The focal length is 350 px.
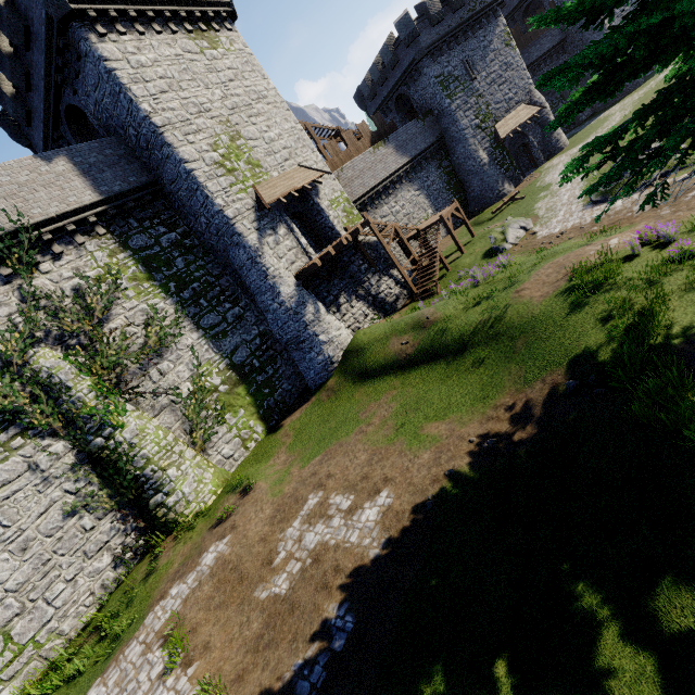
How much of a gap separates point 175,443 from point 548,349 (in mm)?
15264

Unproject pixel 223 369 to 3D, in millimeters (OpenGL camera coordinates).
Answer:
(-6625, -1186, -18516)

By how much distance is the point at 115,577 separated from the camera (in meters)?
13.7

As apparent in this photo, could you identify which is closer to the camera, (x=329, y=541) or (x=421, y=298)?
(x=329, y=541)

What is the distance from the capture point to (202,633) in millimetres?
9352

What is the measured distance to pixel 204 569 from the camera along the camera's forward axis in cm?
1140

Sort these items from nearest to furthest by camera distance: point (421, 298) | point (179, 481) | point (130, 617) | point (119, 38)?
point (130, 617) < point (179, 481) < point (119, 38) < point (421, 298)

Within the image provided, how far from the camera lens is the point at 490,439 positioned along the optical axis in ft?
30.3

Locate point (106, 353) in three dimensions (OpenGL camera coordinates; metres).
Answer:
(-10.34, -0.26, -14.95)

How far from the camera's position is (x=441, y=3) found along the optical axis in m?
29.3

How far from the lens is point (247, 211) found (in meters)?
18.3

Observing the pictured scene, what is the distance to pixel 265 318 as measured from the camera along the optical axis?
20953 millimetres

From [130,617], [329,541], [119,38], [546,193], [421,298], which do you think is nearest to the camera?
[329,541]

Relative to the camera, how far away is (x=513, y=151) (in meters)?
33.9

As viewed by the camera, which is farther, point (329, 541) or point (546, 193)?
point (546, 193)

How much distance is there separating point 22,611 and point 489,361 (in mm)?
18274

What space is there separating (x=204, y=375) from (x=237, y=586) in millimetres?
10239

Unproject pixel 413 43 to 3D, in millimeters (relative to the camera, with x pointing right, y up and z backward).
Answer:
(5480, 25316, -28984)

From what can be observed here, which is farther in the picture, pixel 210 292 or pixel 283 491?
pixel 210 292

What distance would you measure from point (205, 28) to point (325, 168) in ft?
30.8

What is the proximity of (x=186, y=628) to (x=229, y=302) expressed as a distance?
14.6 m

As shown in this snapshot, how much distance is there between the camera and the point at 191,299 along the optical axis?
18312 mm

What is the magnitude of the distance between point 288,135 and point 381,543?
22796 mm
